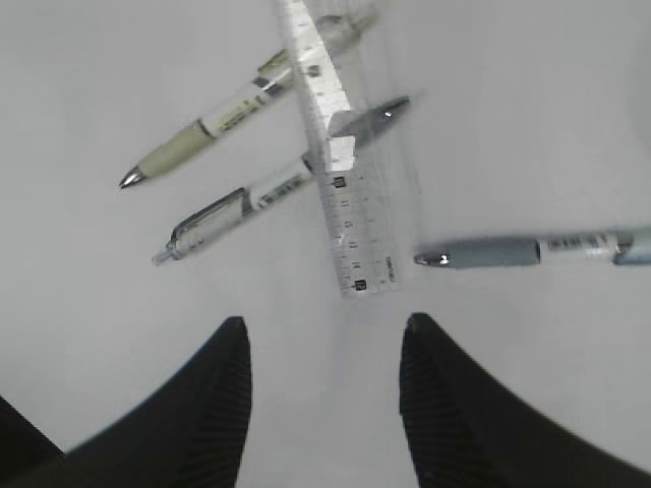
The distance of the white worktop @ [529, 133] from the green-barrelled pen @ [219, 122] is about 142 mm.
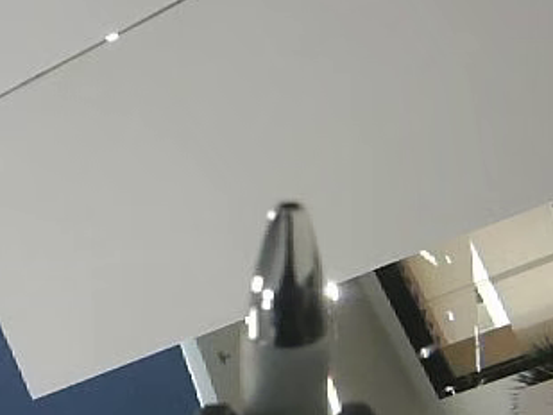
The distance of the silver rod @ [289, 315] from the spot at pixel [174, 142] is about 1090 mm.
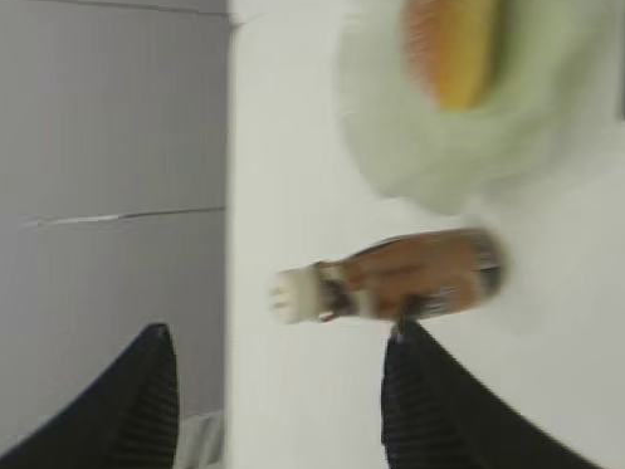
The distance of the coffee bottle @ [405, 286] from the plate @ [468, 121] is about 130 mm.
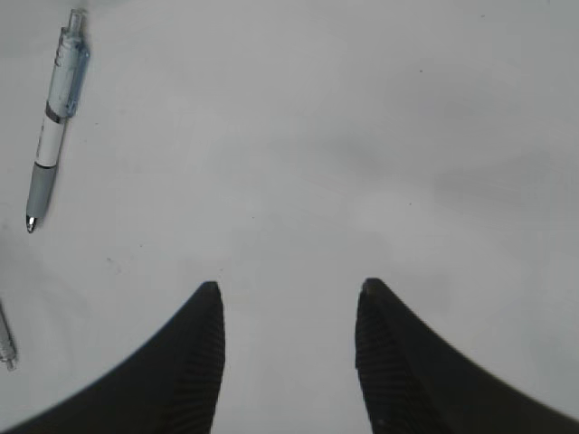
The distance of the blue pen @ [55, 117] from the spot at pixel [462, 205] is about 232 mm.
